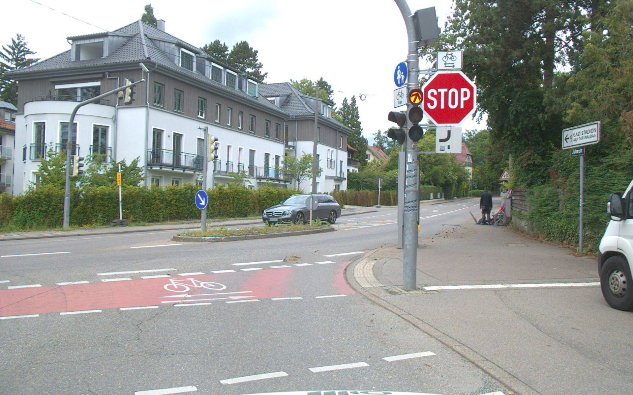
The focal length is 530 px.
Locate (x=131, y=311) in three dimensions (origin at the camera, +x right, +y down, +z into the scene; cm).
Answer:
(-244, 144, 682)

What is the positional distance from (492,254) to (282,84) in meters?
56.8

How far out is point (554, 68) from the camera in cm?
1933

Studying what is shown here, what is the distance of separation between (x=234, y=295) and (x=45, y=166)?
1038 inches

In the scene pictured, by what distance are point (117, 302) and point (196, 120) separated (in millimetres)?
33947

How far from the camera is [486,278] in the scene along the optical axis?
987 cm

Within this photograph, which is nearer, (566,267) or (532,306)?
(532,306)

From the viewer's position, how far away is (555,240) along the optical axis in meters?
16.5

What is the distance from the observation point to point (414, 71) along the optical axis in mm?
8965

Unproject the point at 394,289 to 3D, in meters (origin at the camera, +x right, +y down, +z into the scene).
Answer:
(1.21, 1.52, 8.93)

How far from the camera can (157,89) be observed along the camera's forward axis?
1435 inches

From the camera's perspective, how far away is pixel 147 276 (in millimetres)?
9817

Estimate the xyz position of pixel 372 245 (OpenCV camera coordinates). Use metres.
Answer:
(1.55, 1.51, 16.42)

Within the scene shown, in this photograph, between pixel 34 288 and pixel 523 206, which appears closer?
pixel 34 288

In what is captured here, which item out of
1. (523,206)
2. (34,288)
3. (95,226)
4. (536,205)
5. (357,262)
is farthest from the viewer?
(95,226)

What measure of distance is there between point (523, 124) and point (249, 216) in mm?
19952

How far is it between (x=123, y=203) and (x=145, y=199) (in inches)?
52.2

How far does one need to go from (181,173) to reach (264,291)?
31.5m

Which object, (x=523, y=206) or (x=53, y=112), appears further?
(x=53, y=112)

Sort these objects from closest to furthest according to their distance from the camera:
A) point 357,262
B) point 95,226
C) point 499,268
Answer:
point 499,268, point 357,262, point 95,226

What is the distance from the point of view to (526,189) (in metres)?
19.5

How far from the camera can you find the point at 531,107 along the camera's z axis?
1823cm

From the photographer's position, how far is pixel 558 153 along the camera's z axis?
16324 mm
